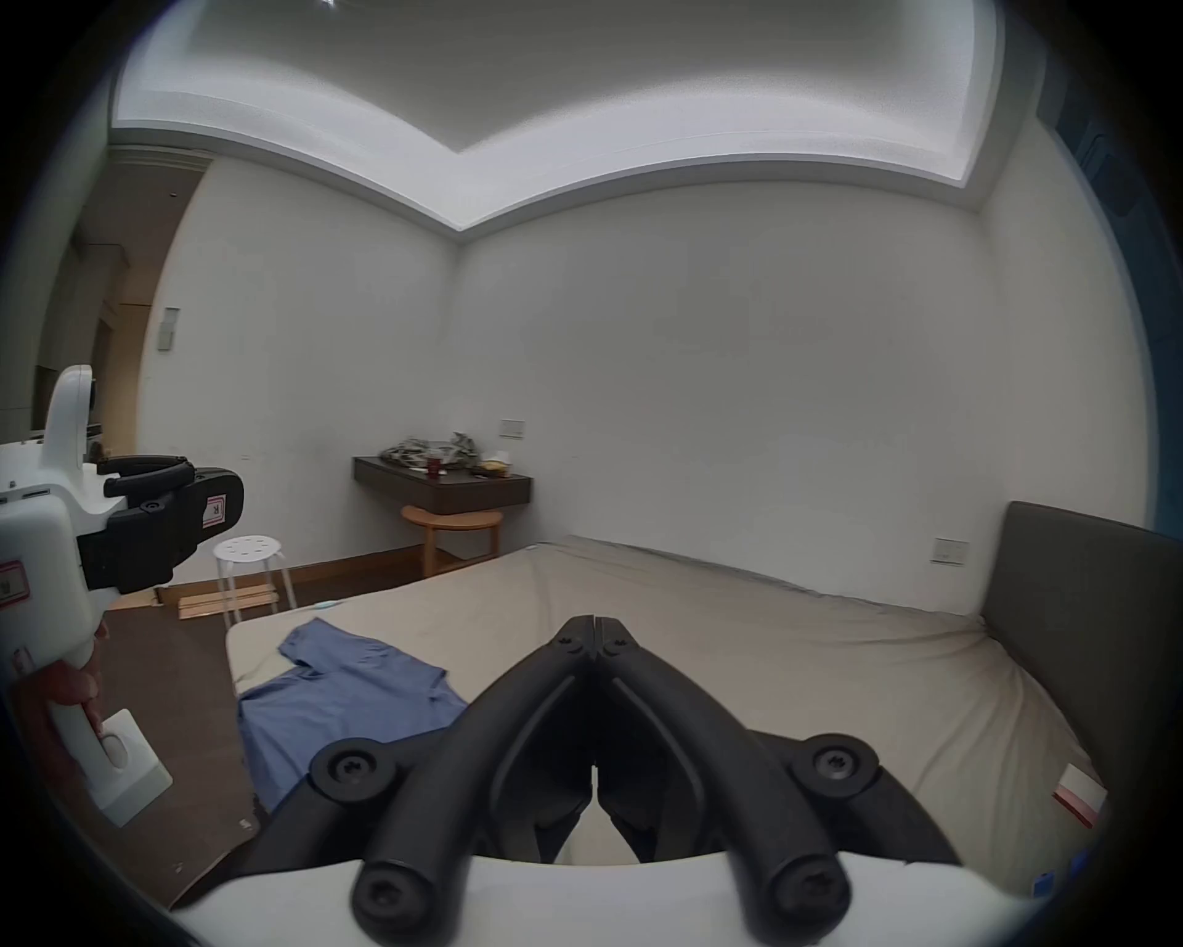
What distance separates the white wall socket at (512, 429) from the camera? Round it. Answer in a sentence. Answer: The distance between the lens and the white wall socket at (512, 429) is 77 in.
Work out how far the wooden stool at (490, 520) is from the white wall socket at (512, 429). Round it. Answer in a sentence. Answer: Measured in 3D, the distance from the wooden stool at (490, 520) to the white wall socket at (512, 429) is 26 in.
